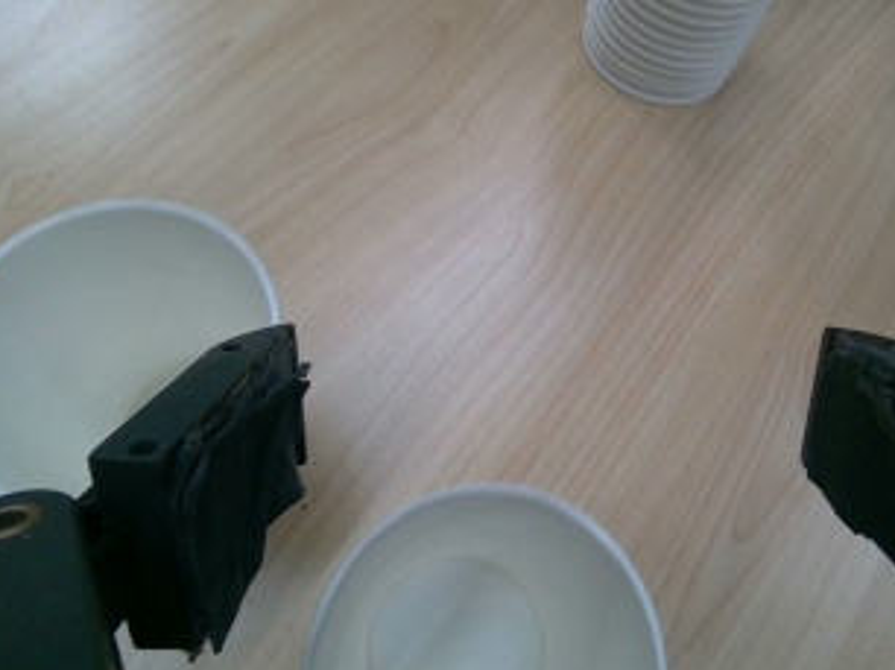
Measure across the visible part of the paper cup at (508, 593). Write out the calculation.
True span ≈ 10.0 cm
Endpoints: (329, 593), (644, 593)
Apparent span = 644 − 329 = 315 px
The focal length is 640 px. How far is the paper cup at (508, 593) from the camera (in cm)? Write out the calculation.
Distance from the camera = focal length × true span ÷ apparent span = 640 × 10.0 ÷ 315 = 20.3 cm
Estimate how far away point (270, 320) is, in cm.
13.4
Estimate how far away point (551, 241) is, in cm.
25.4
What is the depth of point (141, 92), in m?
0.26
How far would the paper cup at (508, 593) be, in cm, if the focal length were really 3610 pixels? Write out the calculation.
Distance from the camera = focal length × true span ÷ apparent span = 3610 × 10.0 ÷ 315 = 114.6 cm
